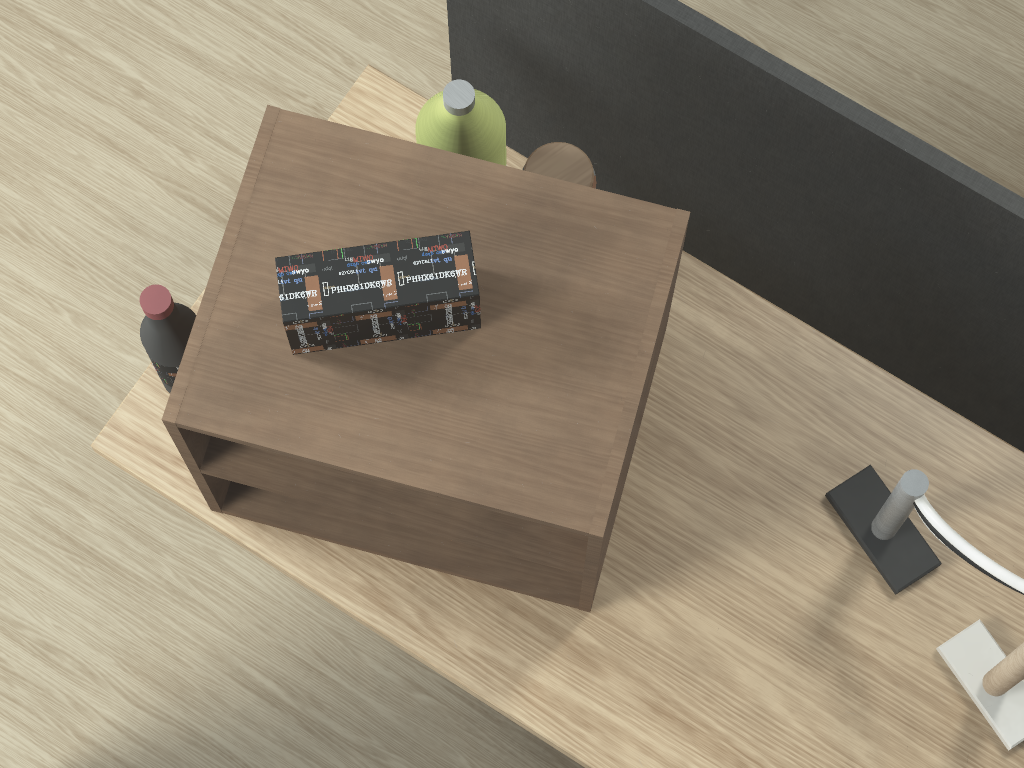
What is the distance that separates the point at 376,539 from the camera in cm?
221.0

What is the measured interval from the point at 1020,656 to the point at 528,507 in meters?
0.49

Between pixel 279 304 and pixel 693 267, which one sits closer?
pixel 279 304

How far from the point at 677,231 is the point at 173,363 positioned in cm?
52.8

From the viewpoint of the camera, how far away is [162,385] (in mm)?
2272

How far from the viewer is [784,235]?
256.7cm

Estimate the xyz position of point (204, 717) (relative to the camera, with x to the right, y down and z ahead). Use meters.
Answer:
(-0.396, 0.430, 2.804)

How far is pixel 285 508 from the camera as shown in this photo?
7.281ft

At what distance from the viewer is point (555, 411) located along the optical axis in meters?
1.92

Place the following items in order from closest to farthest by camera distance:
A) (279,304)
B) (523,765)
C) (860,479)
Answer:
(279,304)
(860,479)
(523,765)

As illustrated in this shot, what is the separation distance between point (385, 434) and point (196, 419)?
0.549 ft

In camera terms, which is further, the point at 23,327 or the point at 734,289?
the point at 23,327

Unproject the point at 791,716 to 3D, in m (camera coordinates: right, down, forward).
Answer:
(0.278, 0.331, 2.168)

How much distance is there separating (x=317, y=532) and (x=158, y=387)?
0.766ft

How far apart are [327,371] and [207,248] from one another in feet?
3.64

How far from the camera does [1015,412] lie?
8.602 feet

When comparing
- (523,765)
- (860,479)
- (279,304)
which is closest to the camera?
(279,304)

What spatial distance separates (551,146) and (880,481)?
0.48 m

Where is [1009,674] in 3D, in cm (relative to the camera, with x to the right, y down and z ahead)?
(47.1, 27.5, 206.1)

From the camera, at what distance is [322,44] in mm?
3089

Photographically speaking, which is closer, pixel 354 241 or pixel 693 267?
pixel 354 241

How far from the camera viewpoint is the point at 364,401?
1.92m

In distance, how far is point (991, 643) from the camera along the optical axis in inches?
85.62
